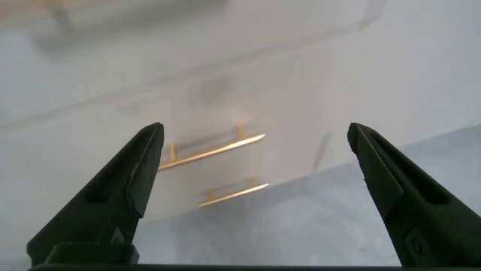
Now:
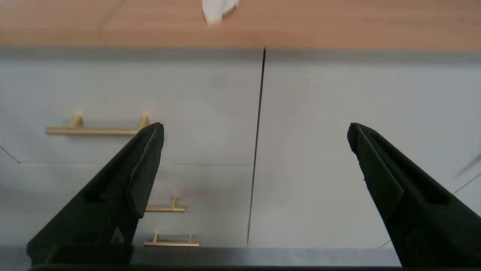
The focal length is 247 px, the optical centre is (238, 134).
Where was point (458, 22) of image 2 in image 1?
out of view
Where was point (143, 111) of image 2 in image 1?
out of view
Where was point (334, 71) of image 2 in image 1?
out of view
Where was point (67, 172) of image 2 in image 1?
[97, 151]
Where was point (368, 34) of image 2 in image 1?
out of view
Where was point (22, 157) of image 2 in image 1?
[28, 143]
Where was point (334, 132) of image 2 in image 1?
out of view
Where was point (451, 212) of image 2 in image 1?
on the gripper
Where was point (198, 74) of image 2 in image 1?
out of view
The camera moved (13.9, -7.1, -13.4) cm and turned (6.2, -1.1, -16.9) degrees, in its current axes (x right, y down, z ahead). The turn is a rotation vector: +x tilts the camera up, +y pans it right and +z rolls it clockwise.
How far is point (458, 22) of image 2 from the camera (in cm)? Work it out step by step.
Same point in image 1: out of view, so can't triangulate
Estimated depth ~ 28.3 cm
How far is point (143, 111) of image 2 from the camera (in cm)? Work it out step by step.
Same point in image 1: out of view, so can't triangulate
Estimated depth ~ 34.7 cm
